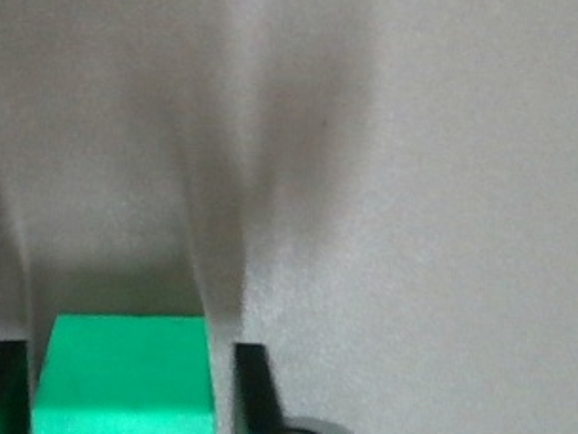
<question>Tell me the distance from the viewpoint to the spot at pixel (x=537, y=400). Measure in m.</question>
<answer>The camera is 0.192 m from the spot at pixel (x=537, y=400).</answer>
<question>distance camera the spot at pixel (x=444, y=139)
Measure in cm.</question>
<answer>Depth: 16.4 cm.</answer>
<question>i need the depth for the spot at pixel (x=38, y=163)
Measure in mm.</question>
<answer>The spot at pixel (x=38, y=163) sits about 151 mm away.</answer>
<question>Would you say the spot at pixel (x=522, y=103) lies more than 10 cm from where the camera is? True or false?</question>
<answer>True</answer>
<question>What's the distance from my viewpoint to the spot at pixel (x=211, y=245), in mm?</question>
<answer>The camera is 164 mm from the spot at pixel (x=211, y=245).</answer>
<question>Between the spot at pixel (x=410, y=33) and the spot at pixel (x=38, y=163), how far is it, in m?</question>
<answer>About 0.082 m apart.</answer>
